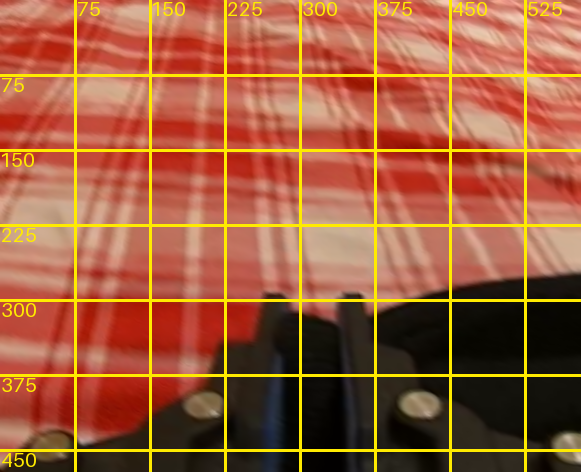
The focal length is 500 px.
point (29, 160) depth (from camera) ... 276 mm
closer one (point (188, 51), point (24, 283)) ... point (24, 283)
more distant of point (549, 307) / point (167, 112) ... point (167, 112)
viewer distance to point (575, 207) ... 332 mm
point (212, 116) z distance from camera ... 352 mm
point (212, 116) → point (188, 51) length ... 121 mm
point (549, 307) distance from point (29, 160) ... 286 mm
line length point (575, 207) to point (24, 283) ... 362 mm
